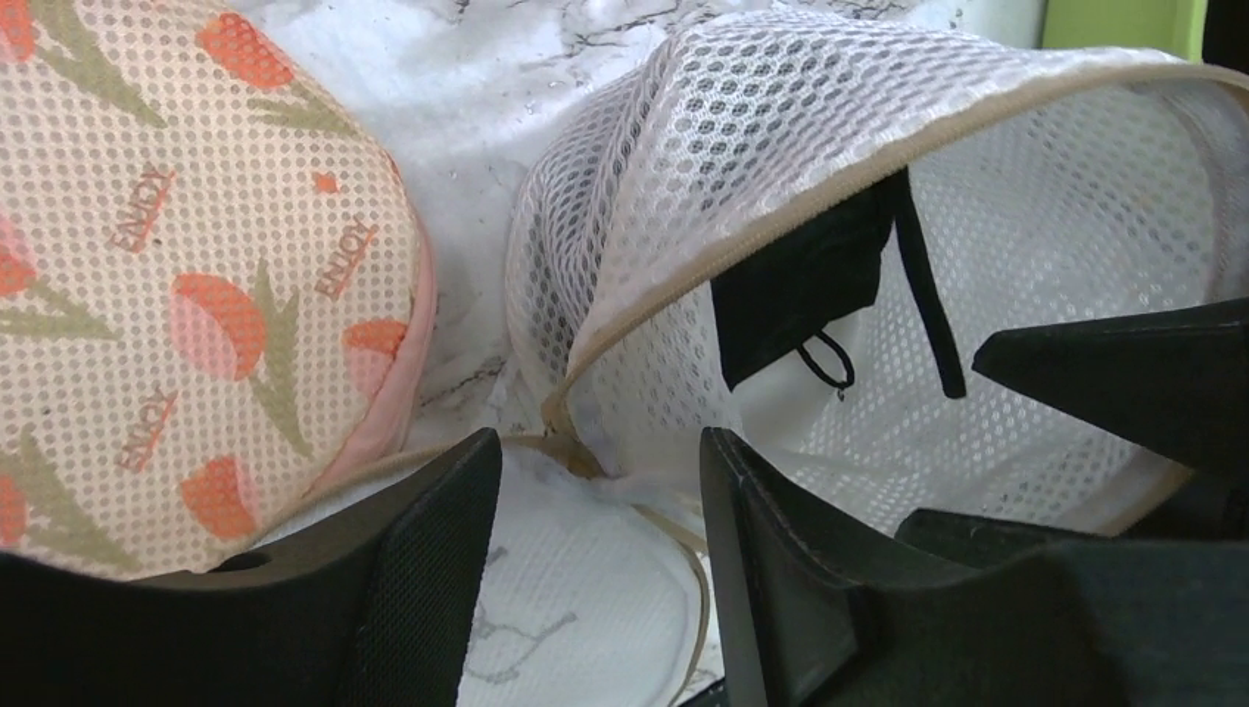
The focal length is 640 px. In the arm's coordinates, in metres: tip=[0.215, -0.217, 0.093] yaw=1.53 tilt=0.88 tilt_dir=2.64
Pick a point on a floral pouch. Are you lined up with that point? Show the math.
Floral pouch: at (177, 265)
Going straight down, the gripper lands at: (578, 431)
Gap right in the picture: about -0.086 m
Gap up in the picture: about 0.042 m
Picture right, in the arm's axes = (cos(yaw), sin(yaw)) = (cos(1.53), sin(1.53)) = (0.041, 0.999)
Picture up, in the arm's axes = (-sin(yaw), cos(yaw)) = (-0.999, 0.041)
Move = gap right * picture right + gap up * picture up = -0.086 * (0.041, 0.999) + 0.042 * (-0.999, 0.041) = (-0.045, -0.084) m
New position = tip + move = (0.215, -0.217) + (-0.045, -0.084) = (0.170, -0.301) m
Distance to move = sqrt((-0.045)^2 + (-0.084)^2) = 0.095 m
Lined up (within 0.02 m)? 0.095 >= 0.02, so no
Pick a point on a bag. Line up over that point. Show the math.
Bag: at (766, 118)
Going straight down, the gripper lands at: (578, 431)
Gap right in the picture: about 0.018 m
Gap up in the picture: about 0.067 m
Picture right, in the arm's axes = (cos(yaw), sin(yaw)) = (cos(1.53), sin(1.53)) = (0.041, 0.999)
Picture up, in the arm's axes = (-sin(yaw), cos(yaw)) = (-0.999, 0.041)
Move = gap right * picture right + gap up * picture up = 0.018 * (0.041, 0.999) + 0.067 * (-0.999, 0.041) = (-0.066, 0.021) m
New position = tip + move = (0.215, -0.217) + (-0.066, 0.021) = (0.149, -0.196) m
Distance to move = sqrt((-0.066)^2 + 0.021^2) = 0.069 m
Lined up before the move (within 0.02 m)? 0.069 >= 0.02, so no
